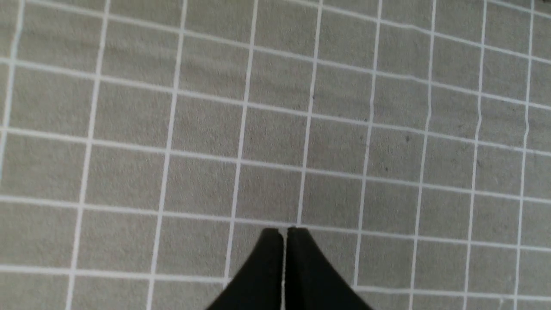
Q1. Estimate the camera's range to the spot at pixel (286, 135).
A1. 286 mm

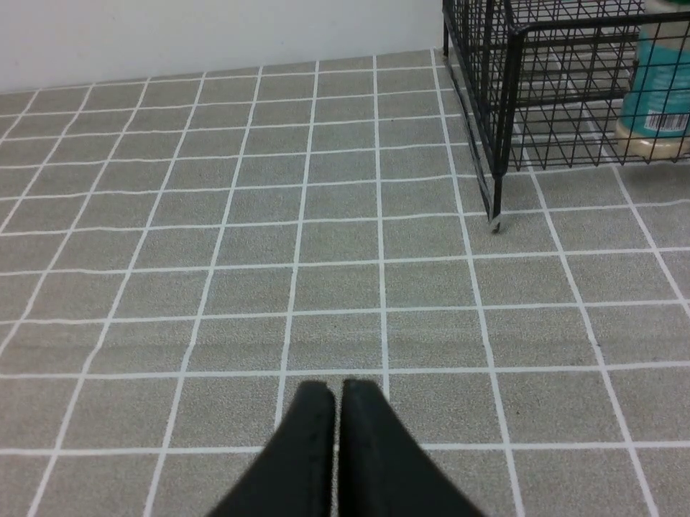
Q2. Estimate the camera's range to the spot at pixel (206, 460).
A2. 301 mm

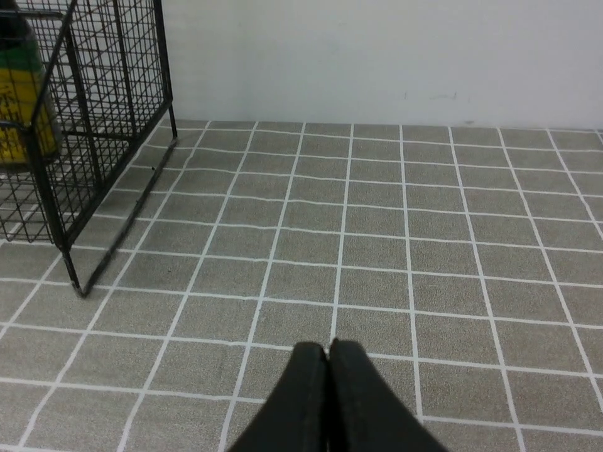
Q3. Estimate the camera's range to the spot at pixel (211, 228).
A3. 447 mm

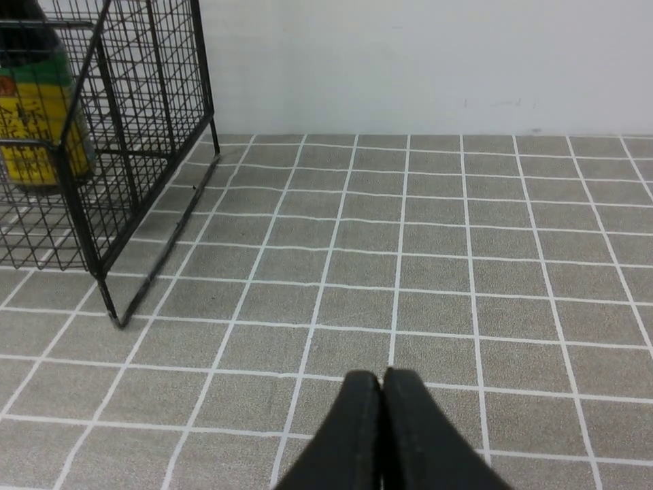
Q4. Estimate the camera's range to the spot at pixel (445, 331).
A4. 373 mm

